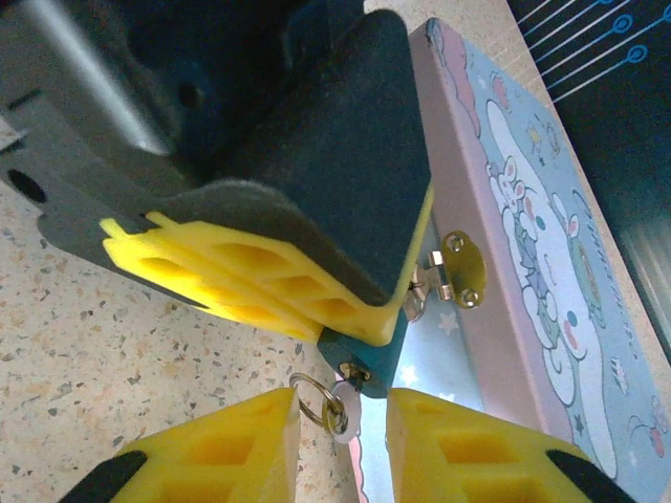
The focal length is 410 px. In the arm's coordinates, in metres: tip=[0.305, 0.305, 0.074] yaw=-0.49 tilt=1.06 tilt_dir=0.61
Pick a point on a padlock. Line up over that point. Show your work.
Padlock: at (372, 356)
Where the gripper would land: (337, 408)
Offset right in the image ≈ 0.004 m
Offset up in the image ≈ 0.011 m
Image right, in the arm's axes = (cos(yaw), sin(yaw)) = (cos(-0.49), sin(-0.49)) = (0.882, -0.471)
Image up, in the arm's axes = (-sin(yaw), cos(yaw)) = (0.471, 0.882)
Move = offset right · image right + offset up · image up = 0.004 · (0.882, -0.471) + 0.011 · (0.471, 0.882) = (0.009, 0.008) m
New position = tip + move = (0.305, 0.305) + (0.009, 0.008) = (0.314, 0.313) m
Distance to move = √(0.009² + 0.008²) = 0.012 m
Lined up already (within 0.02 m)? 0.012 < 0.02, so yes
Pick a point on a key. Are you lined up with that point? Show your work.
Key: at (346, 403)
Where the gripper would land: (337, 408)
Offset right in the image ≈ 0.003 m
Offset up in the image ≈ 0.001 m
Image right, in the arm's axes = (cos(yaw), sin(yaw)) = (cos(-0.49), sin(-0.49)) = (0.882, -0.471)
Image up, in the arm's axes = (-sin(yaw), cos(yaw)) = (0.471, 0.882)
Move = offset right · image right + offset up · image up = 0.003 · (0.882, -0.471) + 0.001 · (0.471, 0.882) = (0.003, -0.001) m
New position = tip + move = (0.305, 0.305) + (0.003, -0.001) = (0.308, 0.304) m
Distance to move = √(0.003² + (-0.001)²) = 0.003 m
Lined up (within 0.02 m)? 0.003 < 0.02, so yes
